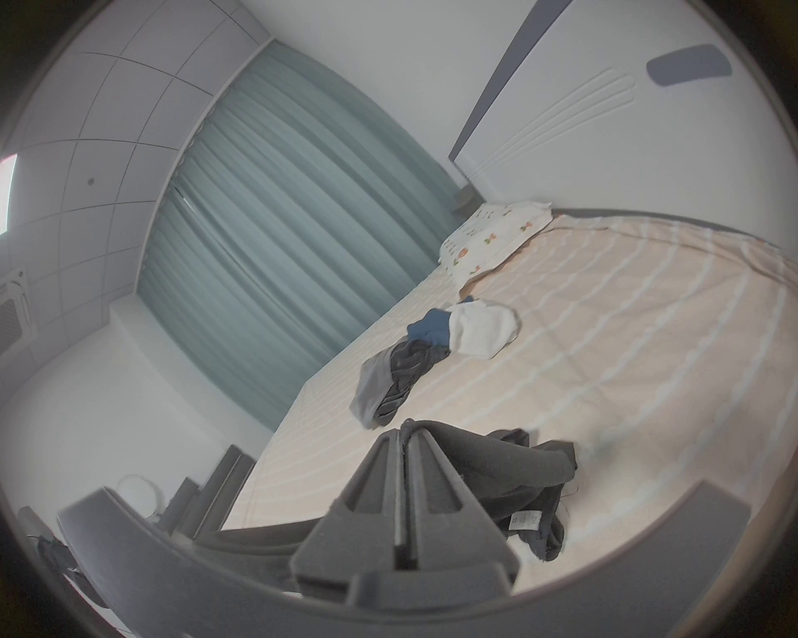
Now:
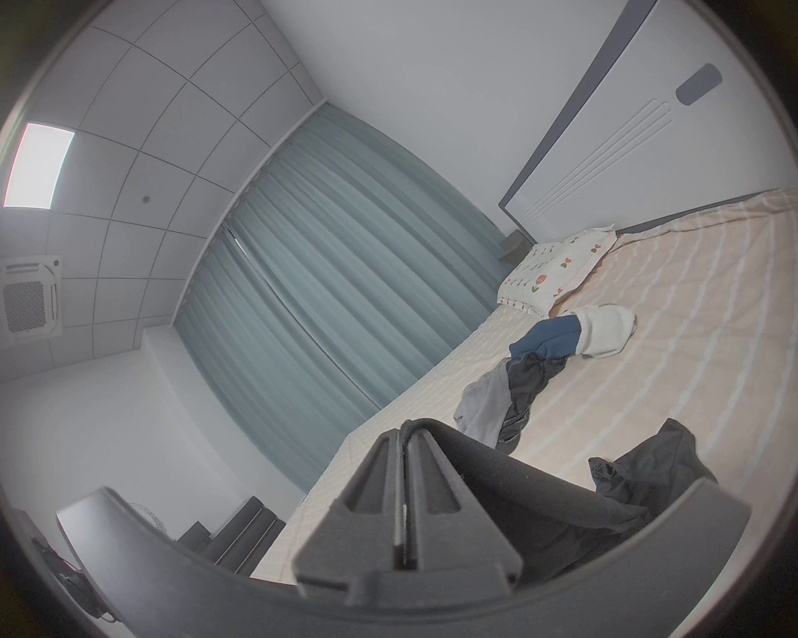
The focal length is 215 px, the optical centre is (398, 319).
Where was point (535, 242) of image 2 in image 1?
[483, 201]
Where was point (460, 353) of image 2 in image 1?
[397, 310]
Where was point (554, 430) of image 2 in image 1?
[415, 415]
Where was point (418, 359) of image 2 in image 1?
[364, 309]
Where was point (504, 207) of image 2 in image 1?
[453, 160]
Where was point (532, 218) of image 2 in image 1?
[479, 176]
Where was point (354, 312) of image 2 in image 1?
[303, 266]
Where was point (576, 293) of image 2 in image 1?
[493, 273]
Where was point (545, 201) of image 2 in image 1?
[488, 163]
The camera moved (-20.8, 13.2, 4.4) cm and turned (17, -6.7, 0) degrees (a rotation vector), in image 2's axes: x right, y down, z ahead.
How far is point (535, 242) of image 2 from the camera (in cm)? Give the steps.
In image 1: (483, 201)
Lens distortion: too large to triangulate
Estimated depth ≈ 114.6 cm
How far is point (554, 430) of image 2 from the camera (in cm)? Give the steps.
In image 1: (415, 415)
Lens distortion: too large to triangulate
Estimated depth ≈ 32.7 cm
